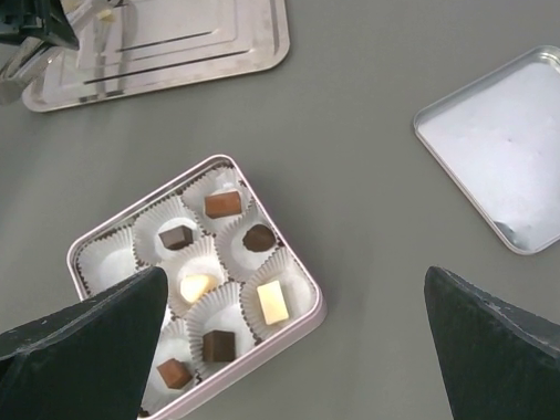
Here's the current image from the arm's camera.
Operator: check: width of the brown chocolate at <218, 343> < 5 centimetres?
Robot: yes
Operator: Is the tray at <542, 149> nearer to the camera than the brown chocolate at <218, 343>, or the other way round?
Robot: brown chocolate
